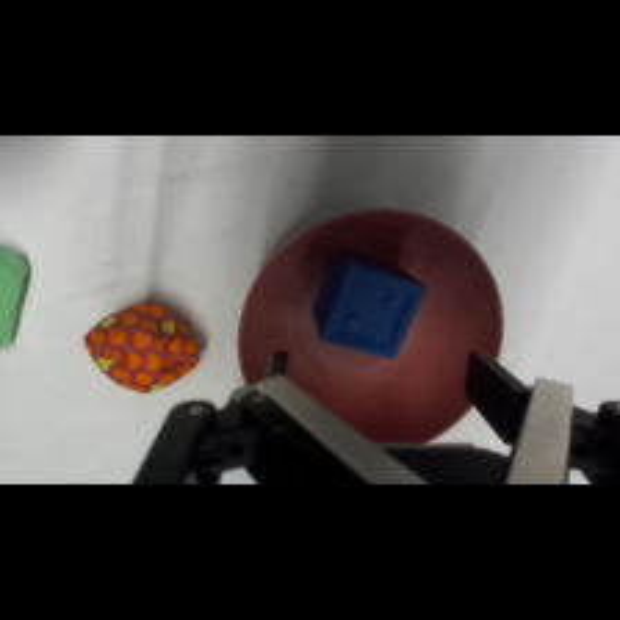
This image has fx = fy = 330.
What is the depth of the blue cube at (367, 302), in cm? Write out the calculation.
True size: about 5.9 cm
Endpoints: (349, 348), (382, 266)
Size in the image = sqrt((382 - 349)^2 + (348 - 266)^2) = 88 px
Distance = focal length * true size / size in the image = 330 * 5.9 / 88 = 22.1 cm
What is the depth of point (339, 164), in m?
0.24
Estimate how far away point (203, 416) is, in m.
0.10
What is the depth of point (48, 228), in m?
0.24
